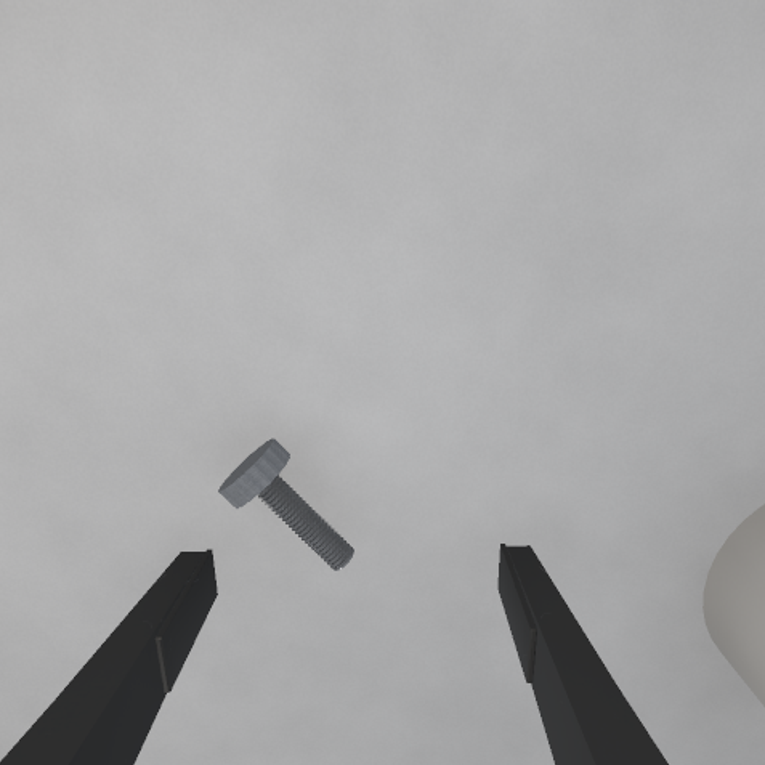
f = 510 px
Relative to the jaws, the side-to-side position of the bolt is 1.8cm to the left.
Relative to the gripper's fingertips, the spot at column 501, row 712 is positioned 4.5cm to the right, 6.4cm down and 1.0cm forward.
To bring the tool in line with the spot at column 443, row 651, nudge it right.
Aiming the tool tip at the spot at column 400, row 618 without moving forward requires 1.2cm to the right and 2.5cm down.
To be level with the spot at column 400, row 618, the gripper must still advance 1.0cm.
